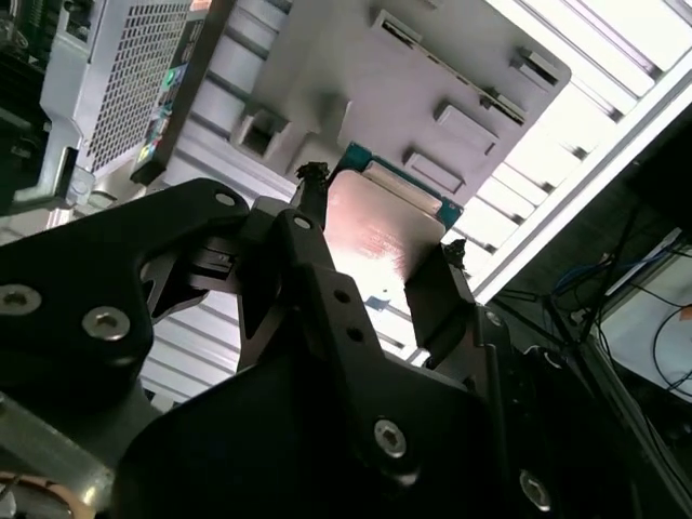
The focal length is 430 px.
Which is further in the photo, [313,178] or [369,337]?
[313,178]

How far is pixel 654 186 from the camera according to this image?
118.5cm

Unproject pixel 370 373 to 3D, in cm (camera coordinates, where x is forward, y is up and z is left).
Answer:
(7.2, -1.9, -0.4)

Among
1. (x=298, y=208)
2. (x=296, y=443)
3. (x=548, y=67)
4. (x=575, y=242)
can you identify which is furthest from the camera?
(x=575, y=242)

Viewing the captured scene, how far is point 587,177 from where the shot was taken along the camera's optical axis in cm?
39.5

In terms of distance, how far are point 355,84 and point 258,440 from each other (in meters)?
0.341

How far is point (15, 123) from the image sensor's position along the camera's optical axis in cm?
36.2

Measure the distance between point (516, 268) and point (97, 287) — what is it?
0.439 m

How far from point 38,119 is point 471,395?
16.70 inches

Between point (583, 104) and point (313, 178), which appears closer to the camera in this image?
point (313, 178)

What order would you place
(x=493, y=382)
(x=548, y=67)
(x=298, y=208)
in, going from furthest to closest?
(x=548, y=67) → (x=298, y=208) → (x=493, y=382)

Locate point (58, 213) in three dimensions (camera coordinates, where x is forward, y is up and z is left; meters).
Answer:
(0.255, 0.026, 0.171)

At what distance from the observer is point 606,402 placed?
3.598 ft

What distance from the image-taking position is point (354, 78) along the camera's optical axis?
353 mm

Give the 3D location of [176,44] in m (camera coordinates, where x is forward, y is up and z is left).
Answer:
(0.299, 0.149, 0.117)

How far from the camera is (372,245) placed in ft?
0.496

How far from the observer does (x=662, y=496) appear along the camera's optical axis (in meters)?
0.081

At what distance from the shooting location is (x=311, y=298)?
0.083 metres

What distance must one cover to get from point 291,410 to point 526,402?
4.8cm

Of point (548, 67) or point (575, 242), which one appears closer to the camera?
point (548, 67)

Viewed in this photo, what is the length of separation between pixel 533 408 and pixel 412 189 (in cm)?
7.8

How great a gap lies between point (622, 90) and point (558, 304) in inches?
46.84

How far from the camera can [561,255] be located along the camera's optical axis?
4.558 feet
